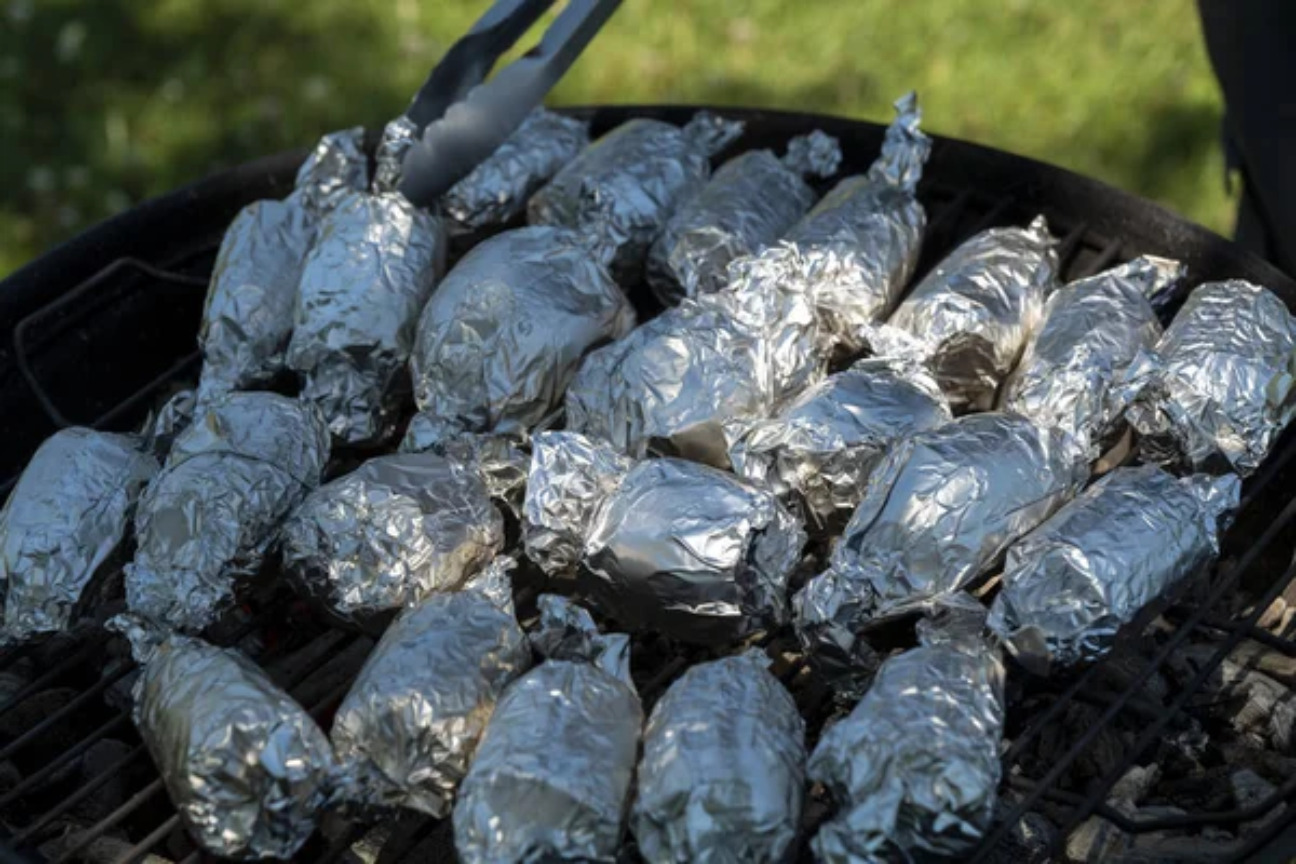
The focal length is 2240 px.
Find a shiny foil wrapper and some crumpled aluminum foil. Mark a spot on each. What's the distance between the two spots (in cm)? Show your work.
Shiny foil wrapper: pixel (430, 694), depth ≈ 81.3 cm
Crumpled aluminum foil: pixel (934, 528), depth ≈ 85.9 cm
Offset in the image plane ≈ 19.7 cm
Depth offset = 85.9 - 81.3 = 4.6 cm
Total distance = sqrt(offset in the image plane^2 + depth offset^2) = sqrt(19.7^2 + 4.6^2) = 20.2 cm
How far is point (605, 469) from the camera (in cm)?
89.8
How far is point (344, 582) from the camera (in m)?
0.88
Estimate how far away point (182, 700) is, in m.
0.81
